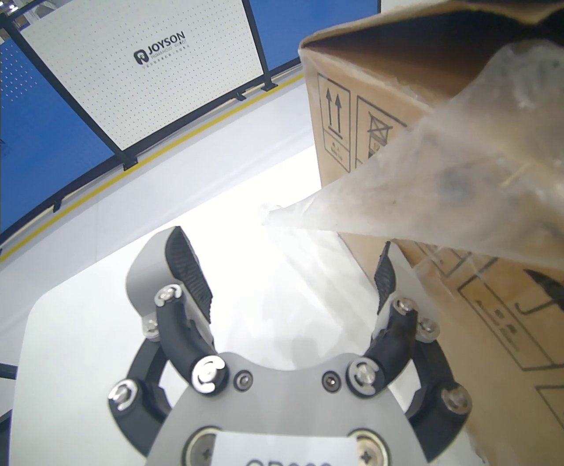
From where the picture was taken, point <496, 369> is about 7.6 cm away.
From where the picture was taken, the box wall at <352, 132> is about 11.0 cm away.
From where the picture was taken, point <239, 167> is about 145.8 cm away.
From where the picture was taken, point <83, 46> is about 124.0 cm away.
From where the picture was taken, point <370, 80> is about 8.2 cm away.
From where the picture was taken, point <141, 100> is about 161.0 cm away.
